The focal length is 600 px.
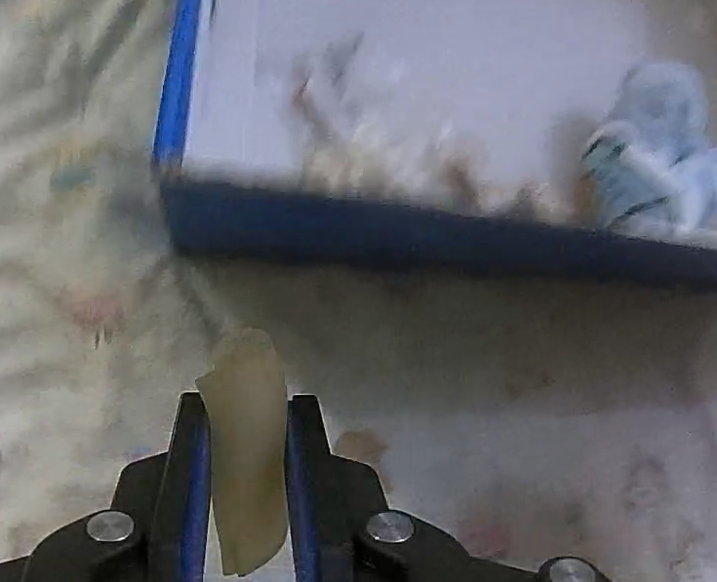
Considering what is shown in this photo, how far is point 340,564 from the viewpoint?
0.078 metres

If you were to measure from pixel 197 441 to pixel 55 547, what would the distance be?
0.035 metres

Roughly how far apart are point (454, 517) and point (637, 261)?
0.377 feet

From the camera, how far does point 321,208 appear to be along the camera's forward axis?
151 millimetres

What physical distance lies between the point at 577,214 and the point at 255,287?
0.158m

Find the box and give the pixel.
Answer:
(450, 244)

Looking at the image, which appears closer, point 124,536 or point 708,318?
point 124,536

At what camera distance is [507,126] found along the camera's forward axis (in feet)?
0.912

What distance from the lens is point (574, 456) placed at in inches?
9.37

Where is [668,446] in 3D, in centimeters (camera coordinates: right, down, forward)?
(14.9, 7.3, 25.2)

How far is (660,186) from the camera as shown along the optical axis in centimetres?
23.4

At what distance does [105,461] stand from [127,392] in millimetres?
27

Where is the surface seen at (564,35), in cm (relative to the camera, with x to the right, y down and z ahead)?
(11.8, -13.5, 29.6)

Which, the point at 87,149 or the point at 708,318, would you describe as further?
the point at 708,318

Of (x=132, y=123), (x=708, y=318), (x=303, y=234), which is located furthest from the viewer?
(x=708, y=318)

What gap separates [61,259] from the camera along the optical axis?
211 millimetres

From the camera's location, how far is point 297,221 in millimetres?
167

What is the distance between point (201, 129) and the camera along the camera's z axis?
0.798ft
